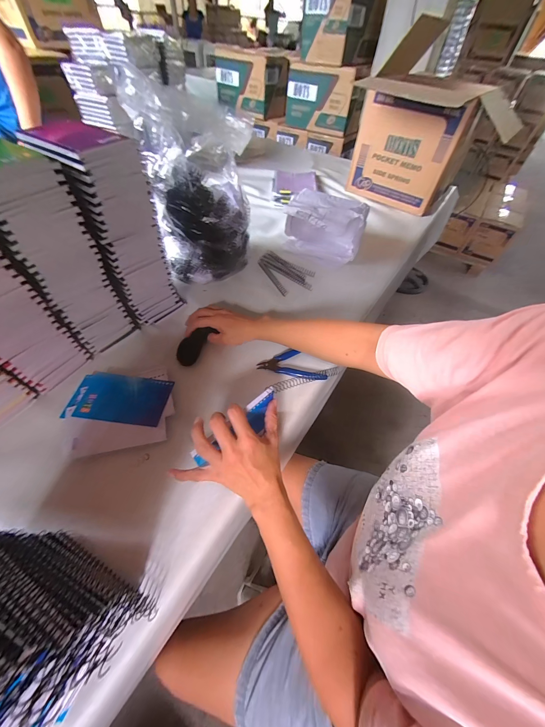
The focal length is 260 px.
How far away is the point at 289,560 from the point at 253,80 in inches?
89.91

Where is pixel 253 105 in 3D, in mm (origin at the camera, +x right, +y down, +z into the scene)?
(-117, -1618, 1628)

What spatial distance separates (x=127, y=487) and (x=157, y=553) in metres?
0.09

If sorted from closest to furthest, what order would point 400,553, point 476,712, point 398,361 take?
point 476,712 → point 400,553 → point 398,361

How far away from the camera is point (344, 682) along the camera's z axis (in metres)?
0.22

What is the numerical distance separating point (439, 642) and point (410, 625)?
2.1 centimetres

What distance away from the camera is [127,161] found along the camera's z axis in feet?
1.12

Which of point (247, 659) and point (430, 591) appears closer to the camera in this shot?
point (430, 591)

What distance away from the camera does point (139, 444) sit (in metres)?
0.37

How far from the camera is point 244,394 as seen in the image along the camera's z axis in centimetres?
44.4

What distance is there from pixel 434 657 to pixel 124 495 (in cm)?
34.6

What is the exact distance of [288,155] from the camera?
1.15 meters

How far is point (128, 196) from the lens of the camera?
364 mm

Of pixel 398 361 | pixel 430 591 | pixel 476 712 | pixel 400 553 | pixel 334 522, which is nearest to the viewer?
pixel 476 712

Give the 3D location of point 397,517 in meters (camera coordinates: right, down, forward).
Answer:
(0.123, 0.152, 0.256)

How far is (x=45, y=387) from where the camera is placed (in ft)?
1.35

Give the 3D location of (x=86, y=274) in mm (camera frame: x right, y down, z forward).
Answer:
(-281, -134, 394)

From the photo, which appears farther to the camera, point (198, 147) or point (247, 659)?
point (198, 147)

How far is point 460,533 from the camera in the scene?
18.7 centimetres

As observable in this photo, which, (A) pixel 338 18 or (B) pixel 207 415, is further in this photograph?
(A) pixel 338 18

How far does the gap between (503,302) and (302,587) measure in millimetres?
2457

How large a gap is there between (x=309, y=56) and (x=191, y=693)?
227.8cm

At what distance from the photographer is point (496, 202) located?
195.9cm
